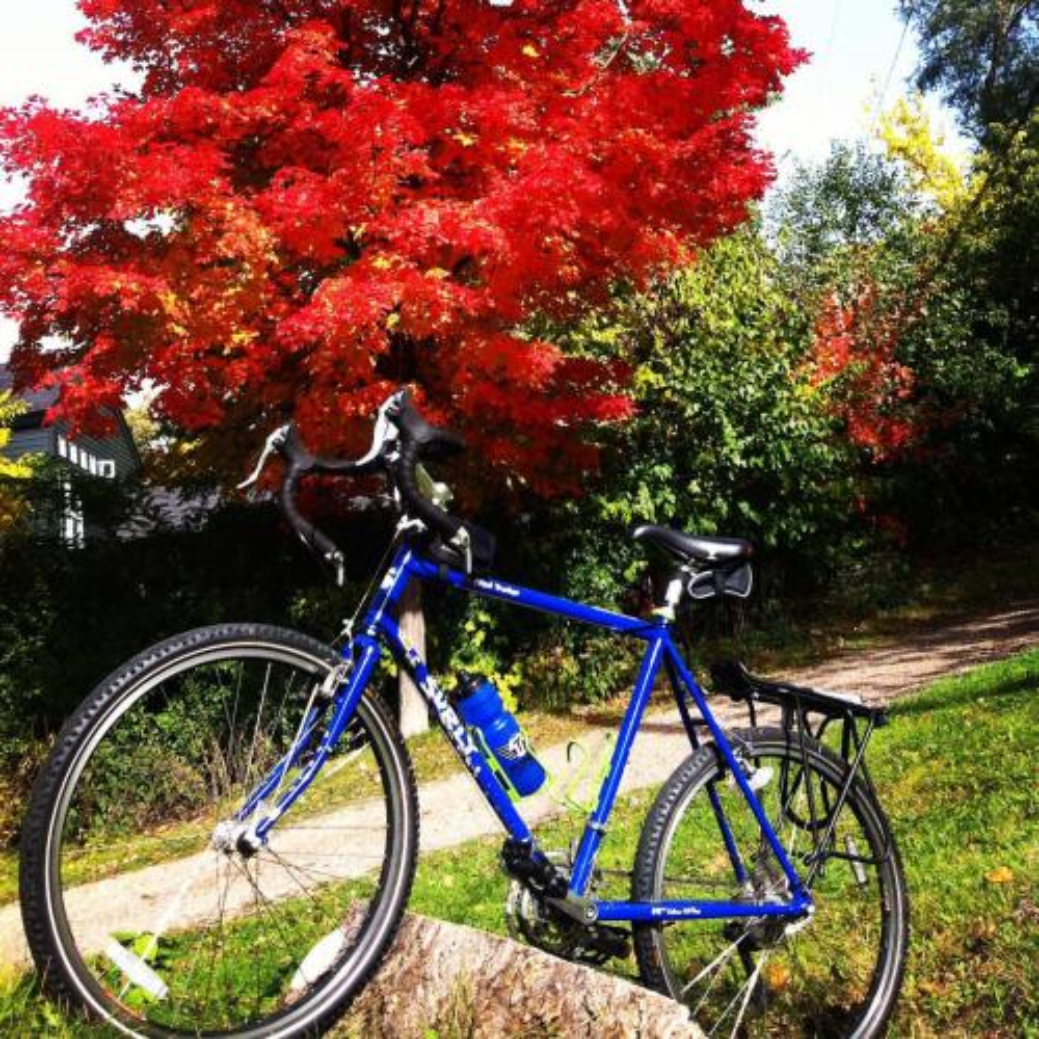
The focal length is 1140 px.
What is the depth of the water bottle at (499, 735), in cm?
248.0
